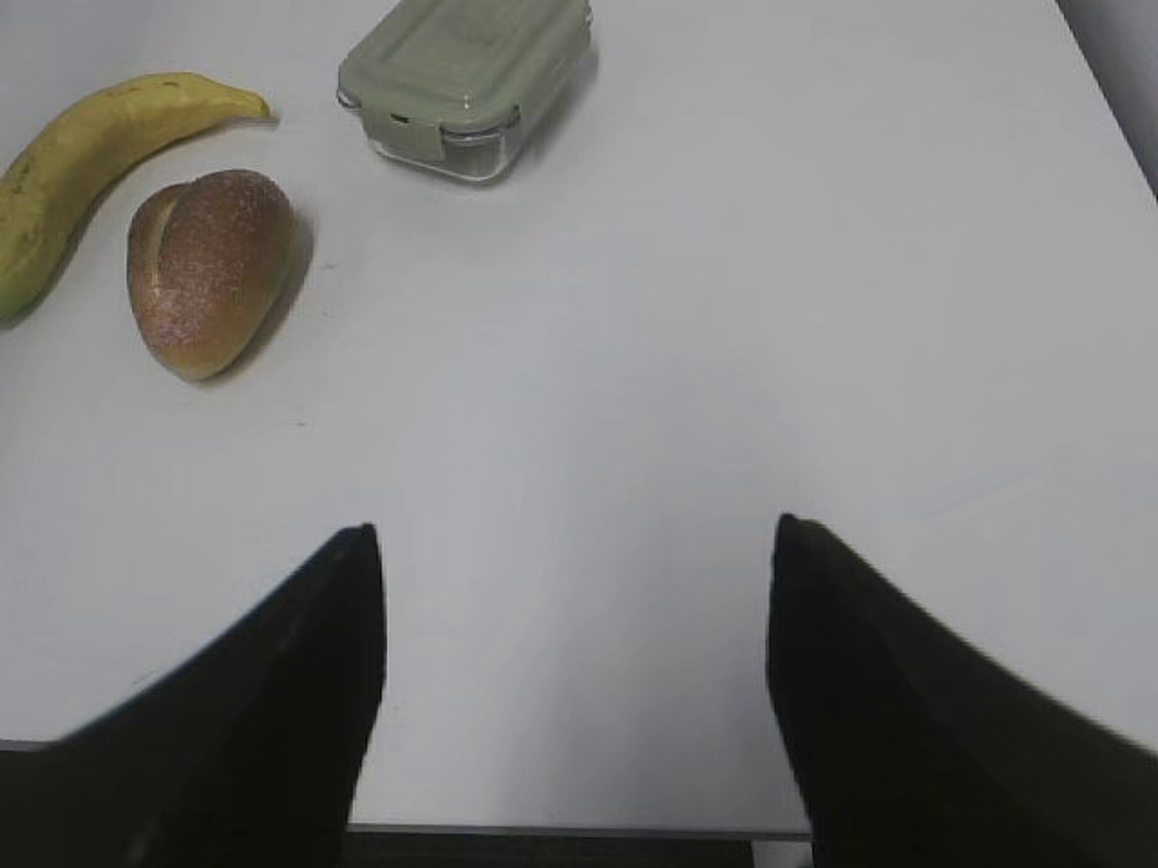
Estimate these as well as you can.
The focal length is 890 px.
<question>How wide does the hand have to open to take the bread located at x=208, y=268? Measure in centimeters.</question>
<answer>about 7.1 centimeters</answer>
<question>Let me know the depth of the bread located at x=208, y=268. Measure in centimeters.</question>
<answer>about 38.2 centimeters</answer>
